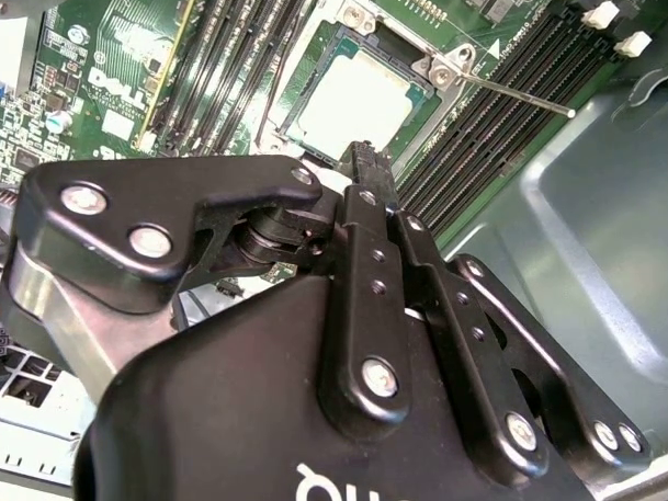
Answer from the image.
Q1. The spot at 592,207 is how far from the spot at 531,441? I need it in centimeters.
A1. 14.7

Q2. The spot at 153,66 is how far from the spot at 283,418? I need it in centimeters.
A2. 18.9

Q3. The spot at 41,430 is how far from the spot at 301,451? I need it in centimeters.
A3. 25.3

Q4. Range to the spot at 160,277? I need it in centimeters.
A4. 7.0

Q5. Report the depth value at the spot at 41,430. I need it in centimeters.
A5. 24.2

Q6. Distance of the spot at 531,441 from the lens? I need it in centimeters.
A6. 7.3

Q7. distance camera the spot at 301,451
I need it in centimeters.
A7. 6.0

